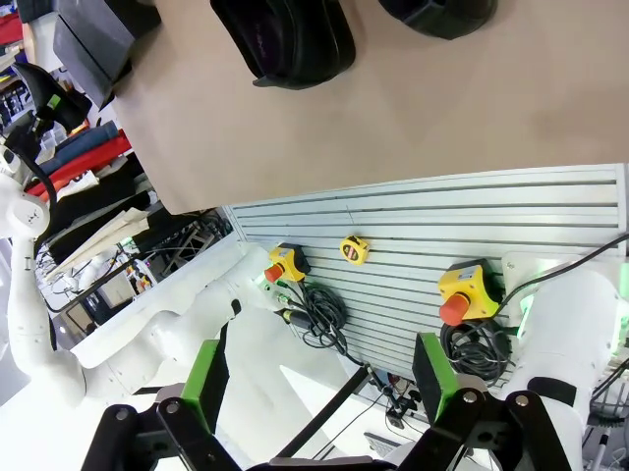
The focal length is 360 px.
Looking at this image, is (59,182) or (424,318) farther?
(59,182)

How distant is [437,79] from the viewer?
28.6 cm

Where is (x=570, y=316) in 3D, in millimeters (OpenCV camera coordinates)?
(317, 91, 357)

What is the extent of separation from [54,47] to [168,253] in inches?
124.78

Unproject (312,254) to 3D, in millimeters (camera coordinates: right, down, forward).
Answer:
(-7, 28, 871)

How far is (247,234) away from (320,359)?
51.6cm

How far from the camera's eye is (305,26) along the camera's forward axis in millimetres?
268

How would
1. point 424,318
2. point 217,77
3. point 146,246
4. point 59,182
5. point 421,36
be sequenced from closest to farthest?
point 421,36
point 217,77
point 424,318
point 59,182
point 146,246

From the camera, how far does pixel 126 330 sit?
1.52 meters

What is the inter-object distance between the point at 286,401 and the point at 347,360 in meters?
0.47

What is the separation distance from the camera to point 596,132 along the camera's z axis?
21.0 cm

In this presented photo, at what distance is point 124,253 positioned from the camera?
2816 mm

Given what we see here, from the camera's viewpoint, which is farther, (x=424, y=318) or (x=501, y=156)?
(x=424, y=318)

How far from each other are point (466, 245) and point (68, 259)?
187.3 cm

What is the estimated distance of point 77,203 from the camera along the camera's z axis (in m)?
1.49

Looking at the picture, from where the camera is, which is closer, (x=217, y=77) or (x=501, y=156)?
(x=501, y=156)

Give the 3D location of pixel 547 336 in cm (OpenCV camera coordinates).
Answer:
(28.1, 11.2, 35.7)

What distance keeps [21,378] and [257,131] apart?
17.470 feet

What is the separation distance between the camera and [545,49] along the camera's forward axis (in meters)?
0.20

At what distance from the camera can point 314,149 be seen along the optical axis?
17.77 inches

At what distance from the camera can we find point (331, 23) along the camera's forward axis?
0.944 feet

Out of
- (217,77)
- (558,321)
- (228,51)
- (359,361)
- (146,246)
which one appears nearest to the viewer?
(558,321)

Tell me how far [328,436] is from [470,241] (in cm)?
113.5
